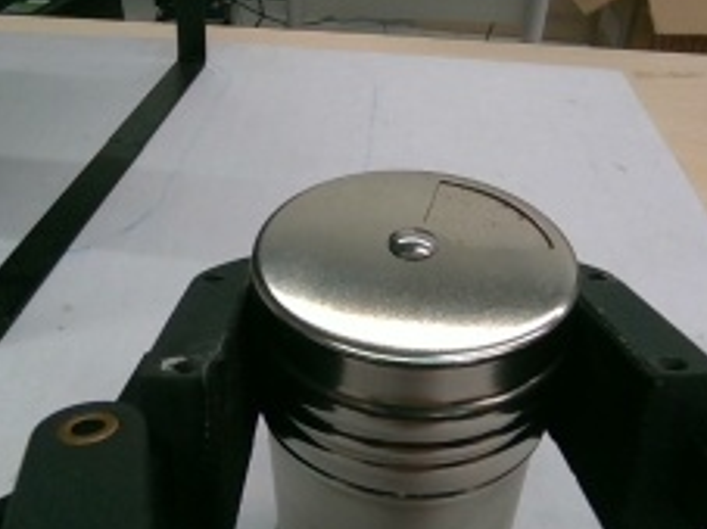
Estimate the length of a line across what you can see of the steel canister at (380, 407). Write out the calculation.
Real span ≈ 3.1 cm
Opposite edges: (266, 407), (540, 407)
Span in the image = 540 - 266 = 274 px
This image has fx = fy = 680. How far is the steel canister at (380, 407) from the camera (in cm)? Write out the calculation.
Distance from the camera = focal length × real span / span in the image = 680 × 3.1 / 274 = 7.7 cm
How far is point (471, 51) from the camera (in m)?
0.40
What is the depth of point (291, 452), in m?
0.08
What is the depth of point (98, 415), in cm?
6.8
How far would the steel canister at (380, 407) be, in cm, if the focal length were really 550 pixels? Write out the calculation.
Distance from the camera = focal length × real span / span in the image = 550 × 3.1 / 274 = 6.2 cm
